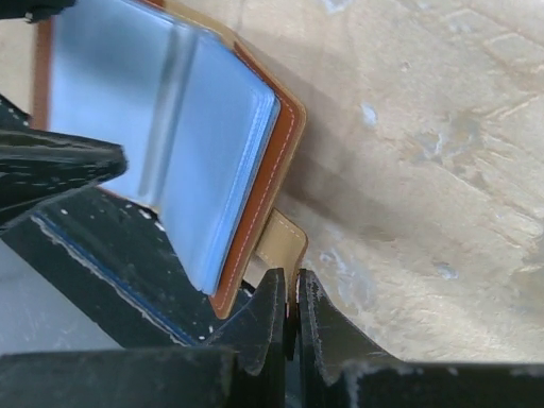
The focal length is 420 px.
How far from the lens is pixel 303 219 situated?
0.629 feet

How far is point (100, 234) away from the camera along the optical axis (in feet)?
0.88

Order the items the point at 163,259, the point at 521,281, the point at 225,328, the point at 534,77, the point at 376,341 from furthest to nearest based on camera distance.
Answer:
the point at 163,259 → the point at 376,341 → the point at 521,281 → the point at 534,77 → the point at 225,328

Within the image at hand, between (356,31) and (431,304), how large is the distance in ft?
0.37

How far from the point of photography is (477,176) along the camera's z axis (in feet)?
0.48

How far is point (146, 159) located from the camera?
20.4 centimetres

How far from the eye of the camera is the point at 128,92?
0.634 feet

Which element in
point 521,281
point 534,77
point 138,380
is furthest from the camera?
point 521,281

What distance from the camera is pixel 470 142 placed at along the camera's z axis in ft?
0.48

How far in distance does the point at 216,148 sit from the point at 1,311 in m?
0.32

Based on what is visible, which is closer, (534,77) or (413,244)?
(534,77)

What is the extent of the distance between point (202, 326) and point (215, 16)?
0.543 ft

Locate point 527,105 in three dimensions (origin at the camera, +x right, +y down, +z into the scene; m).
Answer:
(0.084, -0.032, 0.134)

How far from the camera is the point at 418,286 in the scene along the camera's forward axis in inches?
6.81

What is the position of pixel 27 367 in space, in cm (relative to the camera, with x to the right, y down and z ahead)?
(-2.0, 1.3, 3.4)

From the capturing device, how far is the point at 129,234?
25.4 centimetres

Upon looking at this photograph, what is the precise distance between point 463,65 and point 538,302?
9.2cm

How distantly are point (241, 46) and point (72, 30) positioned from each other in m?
0.08

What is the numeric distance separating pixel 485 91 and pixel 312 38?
2.62 inches

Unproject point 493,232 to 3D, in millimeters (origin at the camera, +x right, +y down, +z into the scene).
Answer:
(83, 10, 151)

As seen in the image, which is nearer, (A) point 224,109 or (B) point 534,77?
(B) point 534,77

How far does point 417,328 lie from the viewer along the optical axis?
179 millimetres

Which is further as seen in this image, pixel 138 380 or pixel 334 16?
pixel 334 16
